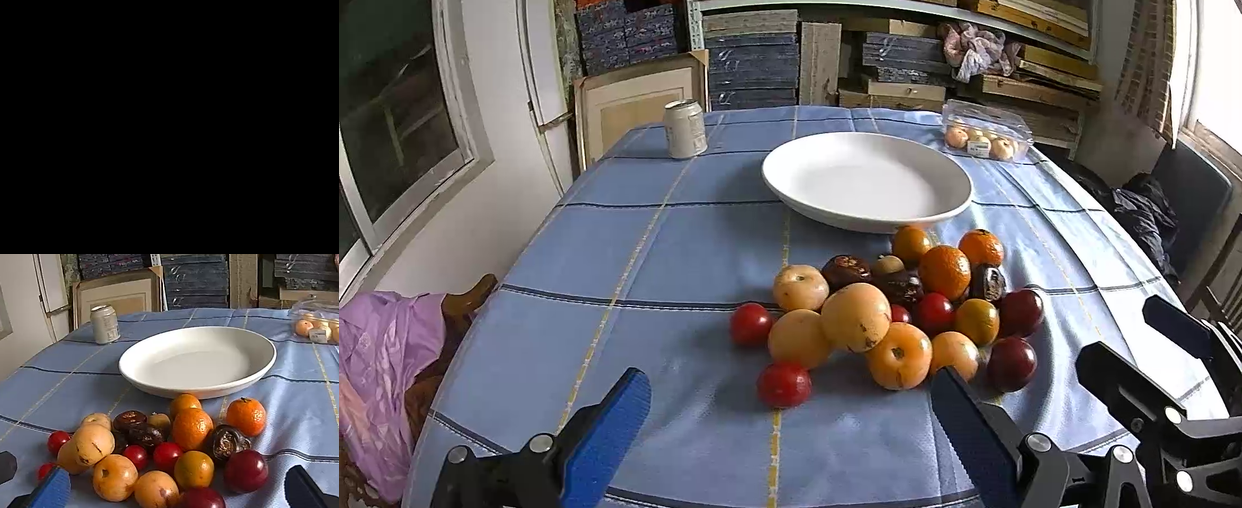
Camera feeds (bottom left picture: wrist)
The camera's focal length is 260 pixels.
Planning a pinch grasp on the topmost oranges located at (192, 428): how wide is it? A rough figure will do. I'd estimate 4 cm.
